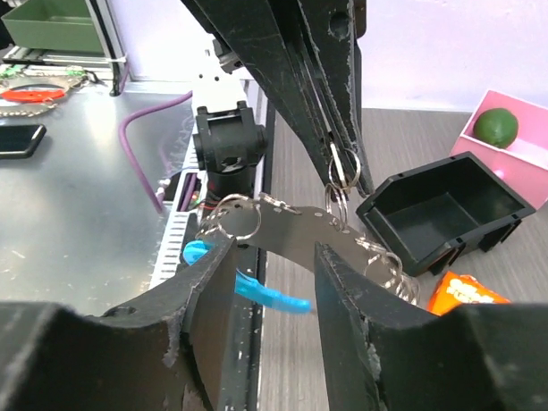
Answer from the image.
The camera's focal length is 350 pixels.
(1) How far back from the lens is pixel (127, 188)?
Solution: 20.9 inches
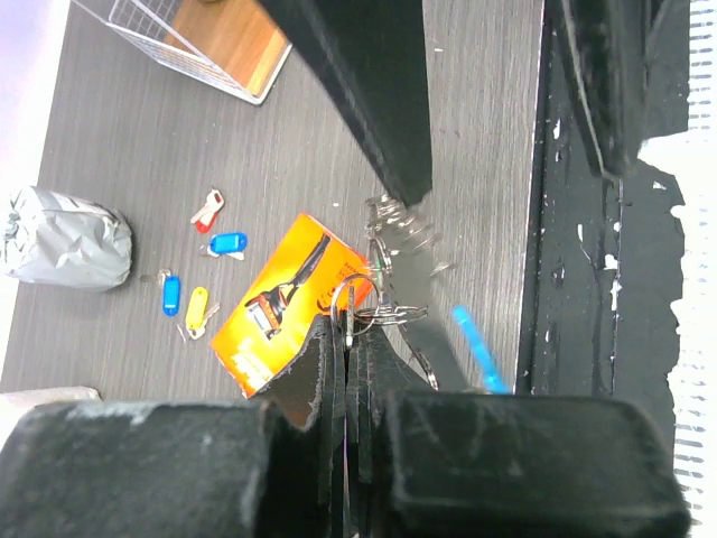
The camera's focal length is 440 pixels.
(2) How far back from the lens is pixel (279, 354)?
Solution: 17.1 inches
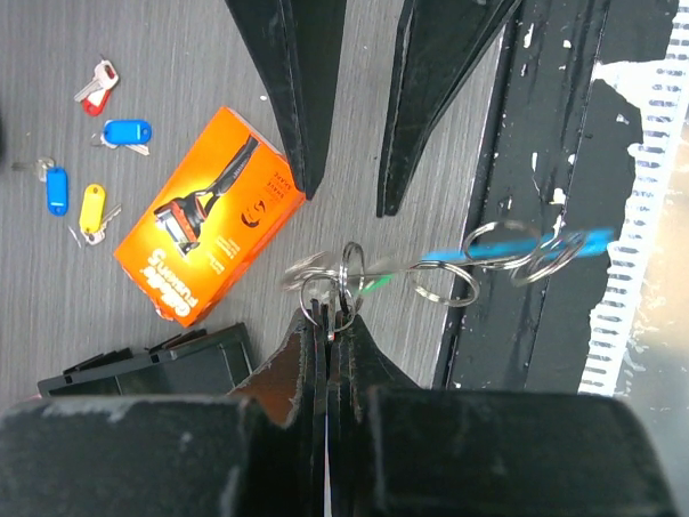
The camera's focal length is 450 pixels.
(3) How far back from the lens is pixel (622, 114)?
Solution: 13.1 inches
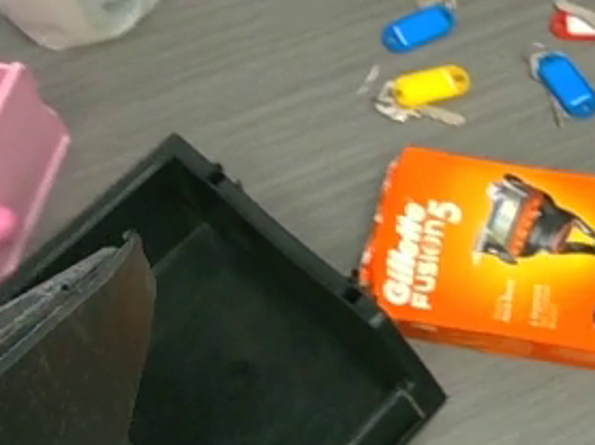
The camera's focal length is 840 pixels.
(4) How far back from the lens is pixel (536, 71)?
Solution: 19.6 inches
